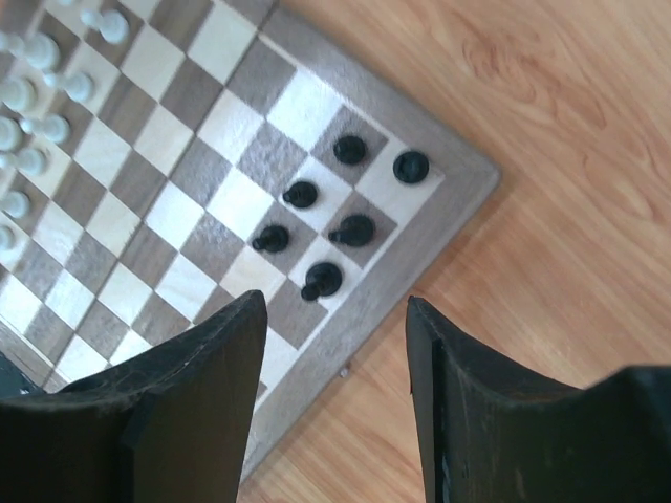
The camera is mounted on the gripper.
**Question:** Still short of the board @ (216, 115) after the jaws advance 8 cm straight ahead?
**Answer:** Yes

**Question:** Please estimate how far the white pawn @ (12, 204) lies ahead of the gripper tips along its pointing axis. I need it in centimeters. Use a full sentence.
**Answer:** The approach depth from the fingertips to the white pawn @ (12, 204) is about 11.5 cm.

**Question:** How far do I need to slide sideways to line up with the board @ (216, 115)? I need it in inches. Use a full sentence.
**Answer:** With respect to the gripper tips, the lateral displacement of the board @ (216, 115) is 2.7 in to the left.

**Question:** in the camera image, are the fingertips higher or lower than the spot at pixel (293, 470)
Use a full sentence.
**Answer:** In the camera image, the fingertips appear higher than the spot at pixel (293, 470).

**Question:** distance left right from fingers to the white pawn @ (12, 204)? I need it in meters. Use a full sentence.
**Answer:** Measured sideways from the fingers, the position of the white pawn @ (12, 204) is 0.205 m to the left.

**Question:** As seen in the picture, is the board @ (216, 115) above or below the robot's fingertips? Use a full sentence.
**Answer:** The board @ (216, 115) appears above the robot's fingertips in the picture.

